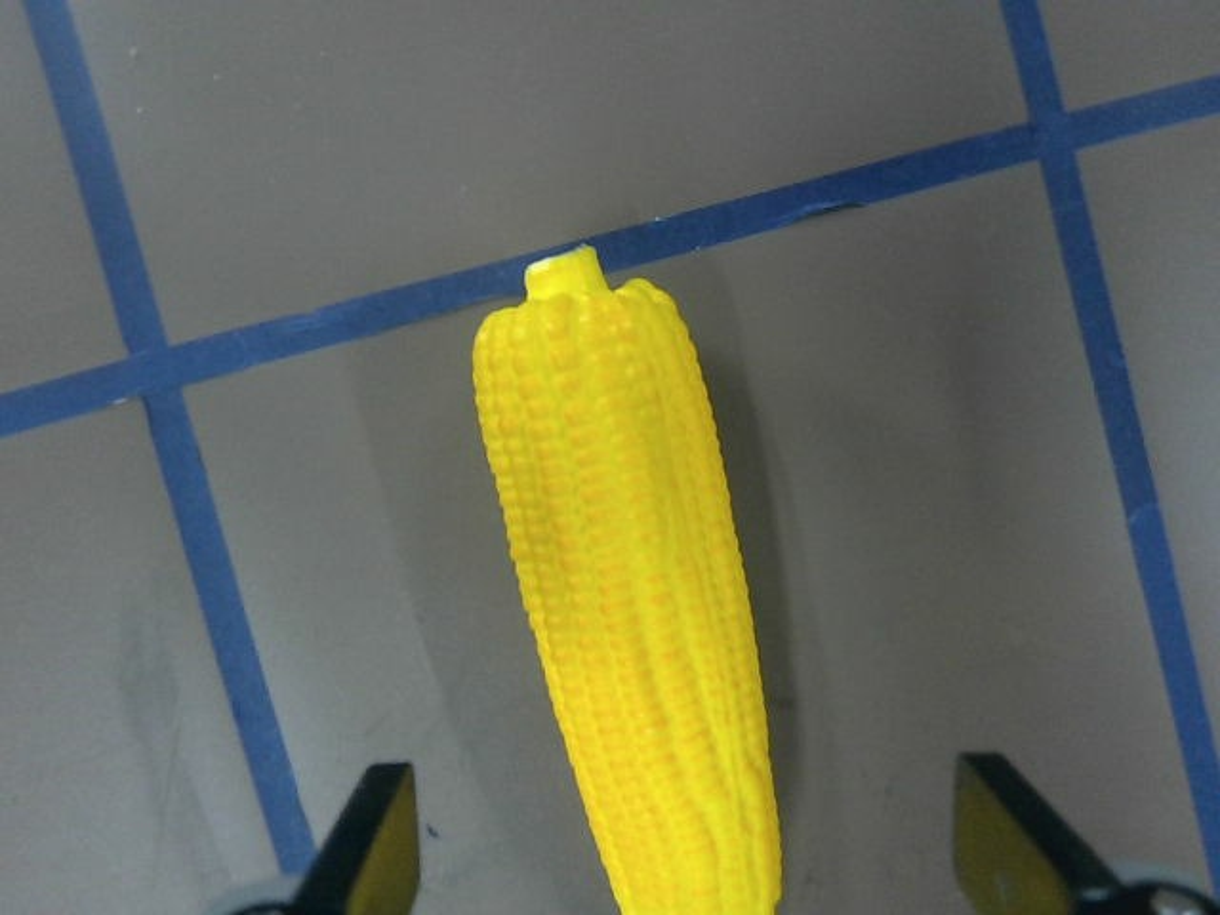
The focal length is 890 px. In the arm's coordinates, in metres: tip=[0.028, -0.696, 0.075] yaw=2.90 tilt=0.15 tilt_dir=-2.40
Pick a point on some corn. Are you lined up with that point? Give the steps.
Corn: pixel (591, 395)
Going straight down, the gripper lands at: (662, 739)
Offset right in the picture ≈ -0.014 m
Offset up in the picture ≈ 0.072 m
Picture right, in the arm's axes = (cos(yaw), sin(yaw)) = (cos(2.90), sin(2.90)) = (-0.971, 0.239)
Picture up, in the arm's axes = (-sin(yaw), cos(yaw)) = (-0.239, -0.971)
Move = offset right × picture right + offset up × picture up = -0.014 × (-0.971, 0.239) + 0.072 × (-0.239, -0.971) = (-0.004, -0.073) m
New position = tip + move = (0.028, -0.696) + (-0.004, -0.073) = (0.024, -0.769) m
Distance to move = √((-0.004)² + (-0.073)²) = 0.073 m
Lined up (within 0.02 m)? 0.073 ≥ 0.02, so no
